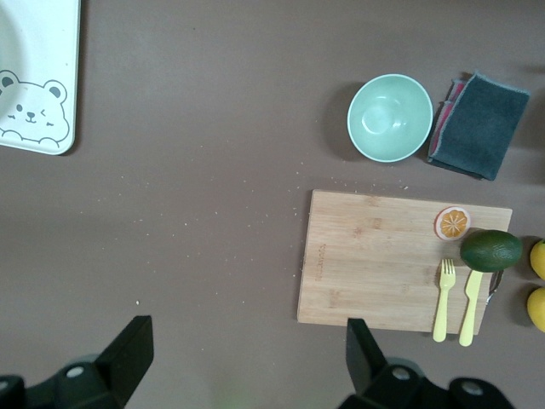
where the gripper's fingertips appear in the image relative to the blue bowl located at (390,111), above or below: Below.
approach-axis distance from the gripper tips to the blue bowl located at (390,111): 345 millimeters.
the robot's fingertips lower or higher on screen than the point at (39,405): Higher.
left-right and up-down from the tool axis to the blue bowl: Right: 187 millimeters, then up: 162 millimeters.
